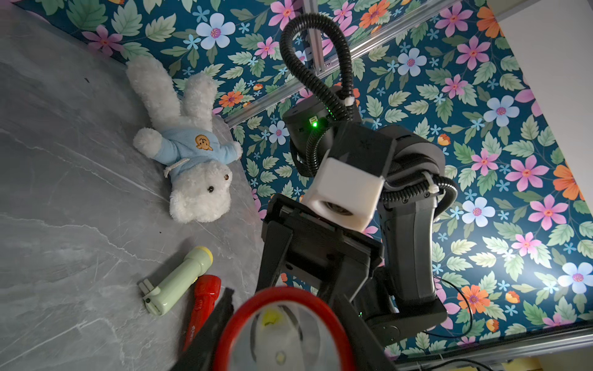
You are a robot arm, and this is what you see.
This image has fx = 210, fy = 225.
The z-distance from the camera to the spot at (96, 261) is 0.26 m.
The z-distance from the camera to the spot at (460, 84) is 0.67 m.
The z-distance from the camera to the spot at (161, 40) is 0.42 m.
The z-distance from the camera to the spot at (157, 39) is 0.42 m.
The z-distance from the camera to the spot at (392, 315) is 0.30 m.
